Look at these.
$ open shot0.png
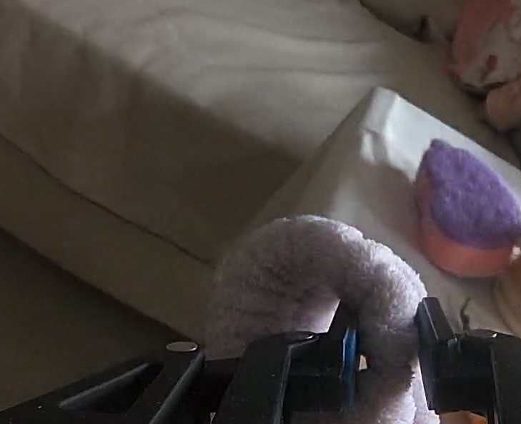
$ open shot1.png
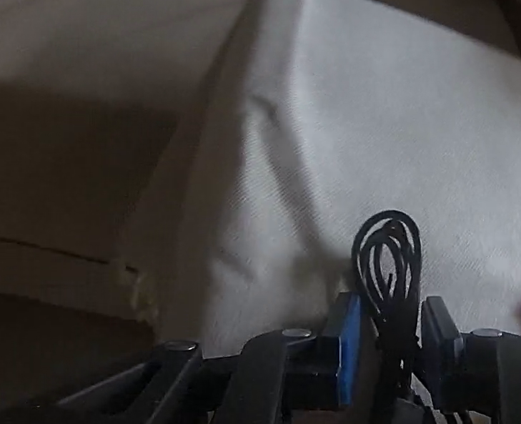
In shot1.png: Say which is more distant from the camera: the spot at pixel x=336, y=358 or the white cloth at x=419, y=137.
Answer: The white cloth at x=419, y=137
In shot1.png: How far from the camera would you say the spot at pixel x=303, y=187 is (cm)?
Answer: 19 centimeters
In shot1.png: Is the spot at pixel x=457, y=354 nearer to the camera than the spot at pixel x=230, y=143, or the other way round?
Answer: The spot at pixel x=457, y=354
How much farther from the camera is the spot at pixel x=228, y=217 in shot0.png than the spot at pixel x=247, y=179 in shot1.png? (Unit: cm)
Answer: 42 centimeters
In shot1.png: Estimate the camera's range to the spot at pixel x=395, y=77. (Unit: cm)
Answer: 25 centimeters
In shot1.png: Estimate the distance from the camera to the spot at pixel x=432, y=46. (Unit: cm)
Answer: 27 centimeters
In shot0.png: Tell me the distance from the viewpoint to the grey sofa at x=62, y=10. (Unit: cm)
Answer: 53 centimeters
